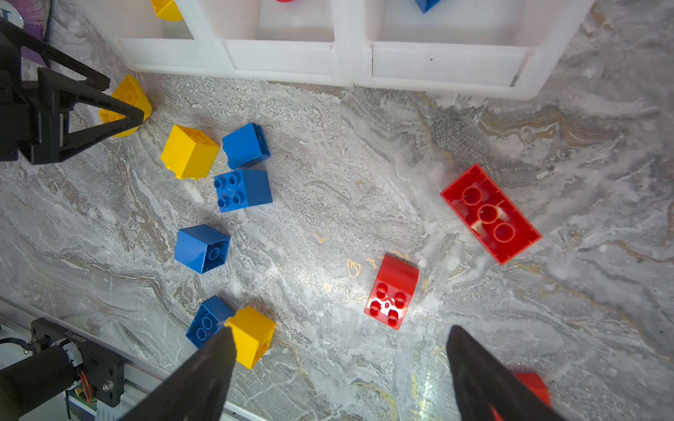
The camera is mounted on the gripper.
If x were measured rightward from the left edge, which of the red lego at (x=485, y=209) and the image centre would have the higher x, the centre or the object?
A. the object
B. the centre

A.

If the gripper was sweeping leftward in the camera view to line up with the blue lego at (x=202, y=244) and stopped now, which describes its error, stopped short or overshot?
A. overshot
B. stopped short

B.

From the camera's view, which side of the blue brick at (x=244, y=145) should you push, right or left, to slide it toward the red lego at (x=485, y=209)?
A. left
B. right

A.

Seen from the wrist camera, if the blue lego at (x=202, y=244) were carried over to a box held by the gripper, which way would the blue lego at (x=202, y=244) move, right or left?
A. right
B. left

A.

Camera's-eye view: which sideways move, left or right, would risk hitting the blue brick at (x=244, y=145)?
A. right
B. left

B.

